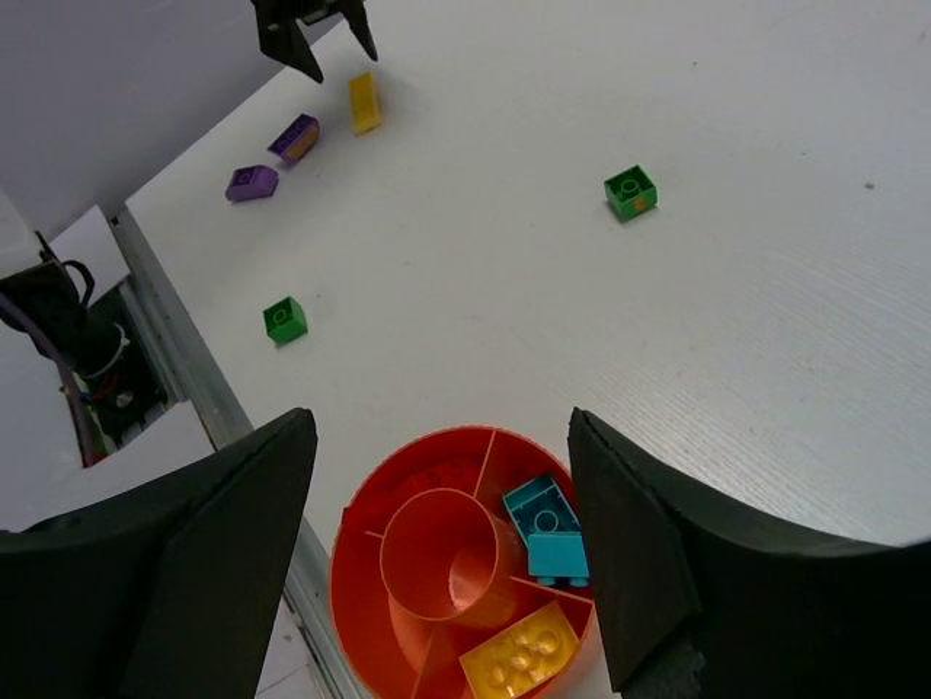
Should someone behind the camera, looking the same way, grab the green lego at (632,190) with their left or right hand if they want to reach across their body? left
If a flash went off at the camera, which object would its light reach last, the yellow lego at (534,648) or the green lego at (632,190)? the green lego
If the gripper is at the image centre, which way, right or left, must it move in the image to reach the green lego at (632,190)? right
